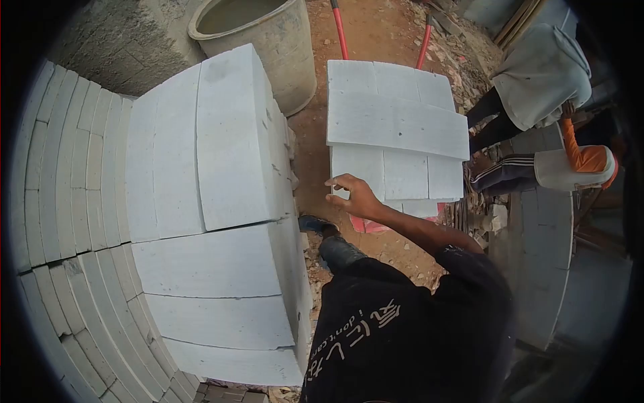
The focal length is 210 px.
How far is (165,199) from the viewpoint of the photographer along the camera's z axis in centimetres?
50.3

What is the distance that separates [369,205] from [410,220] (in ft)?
0.305

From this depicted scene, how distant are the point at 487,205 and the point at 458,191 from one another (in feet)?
3.641

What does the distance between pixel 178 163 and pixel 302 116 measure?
1.019 meters

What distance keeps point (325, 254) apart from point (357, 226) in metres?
0.211

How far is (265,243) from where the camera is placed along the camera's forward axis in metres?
0.507

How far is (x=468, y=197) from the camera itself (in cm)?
140.1

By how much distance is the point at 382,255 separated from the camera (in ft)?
4.714

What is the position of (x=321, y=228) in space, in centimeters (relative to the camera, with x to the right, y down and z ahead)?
(-2.3, 13.4, 130.9)

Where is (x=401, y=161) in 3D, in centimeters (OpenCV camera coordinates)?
(29.6, -17.6, 74.8)

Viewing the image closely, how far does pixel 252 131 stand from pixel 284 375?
0.794m

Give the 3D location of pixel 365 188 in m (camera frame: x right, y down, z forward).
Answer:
(0.089, -0.041, 0.448)

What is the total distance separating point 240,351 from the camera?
0.529 m

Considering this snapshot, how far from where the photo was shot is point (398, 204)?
0.938 meters

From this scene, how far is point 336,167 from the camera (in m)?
0.731

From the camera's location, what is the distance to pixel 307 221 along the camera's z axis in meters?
1.316

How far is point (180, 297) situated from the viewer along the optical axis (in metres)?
0.519
